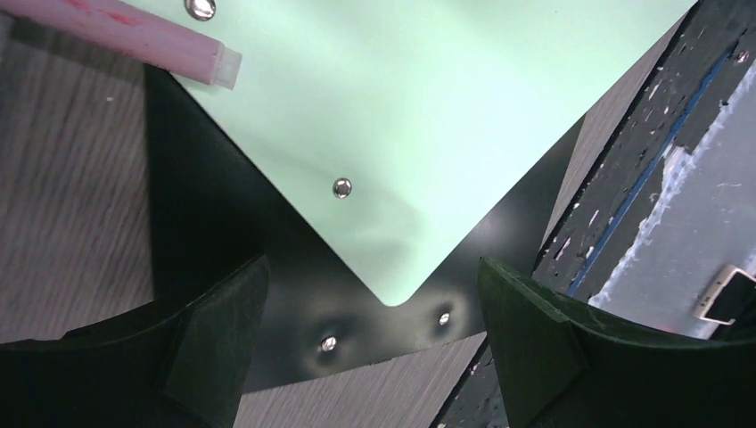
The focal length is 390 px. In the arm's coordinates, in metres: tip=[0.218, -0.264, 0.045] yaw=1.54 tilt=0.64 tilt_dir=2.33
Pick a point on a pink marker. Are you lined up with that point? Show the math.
Pink marker: pixel (109, 22)
Where the gripper would land if it went straight down: (353, 246)
Error right in the image ~ -0.067 m
Error up in the image ~ 0.082 m
Image right, in the arm's axes = (cos(yaw), sin(yaw)) = (cos(1.54), sin(1.54)) = (0.031, 1.000)
Image up, in the arm's axes = (-sin(yaw), cos(yaw)) = (-1.000, 0.031)
Move = error right * image right + error up * image up = -0.067 * (0.031, 1.000) + 0.082 * (-1.000, 0.031) = (-0.084, -0.064) m
Goal = tip + move = (0.218, -0.264) + (-0.084, -0.064) = (0.134, -0.328) m
Length of the move = sqrt((-0.084)**2 + (-0.064)**2) = 0.106 m
Lined up (within 0.02 m)? 0.106 >= 0.02, so no
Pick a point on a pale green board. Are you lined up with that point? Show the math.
Pale green board: pixel (413, 97)
Where the gripper would land if it went straight down: (353, 246)
Error right in the image ~ 0.029 m
Error up in the image ~ 0.057 m
Image right, in the arm's axes = (cos(yaw), sin(yaw)) = (cos(1.54), sin(1.54)) = (0.031, 1.000)
Image up, in the arm's axes = (-sin(yaw), cos(yaw)) = (-1.000, 0.031)
Move = error right * image right + error up * image up = 0.029 * (0.031, 1.000) + 0.057 * (-1.000, 0.031) = (-0.056, 0.031) m
Goal = tip + move = (0.218, -0.264) + (-0.056, 0.031) = (0.162, -0.233) m
Length of the move = sqrt((-0.056)**2 + 0.031**2) = 0.064 m
Lined up (within 0.02 m)? 0.064 >= 0.02, so no
